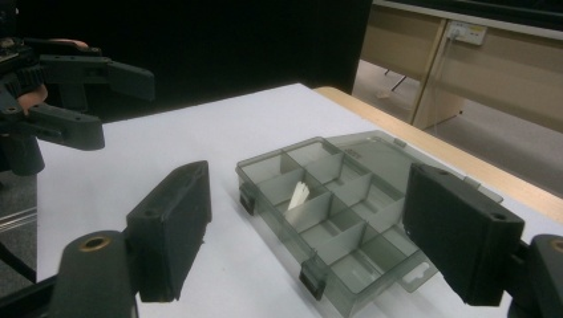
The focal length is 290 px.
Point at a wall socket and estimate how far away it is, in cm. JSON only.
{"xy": [470, 32], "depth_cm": 137.1}
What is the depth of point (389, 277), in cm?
22.9
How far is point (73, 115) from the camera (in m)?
0.179
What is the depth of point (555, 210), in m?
0.387
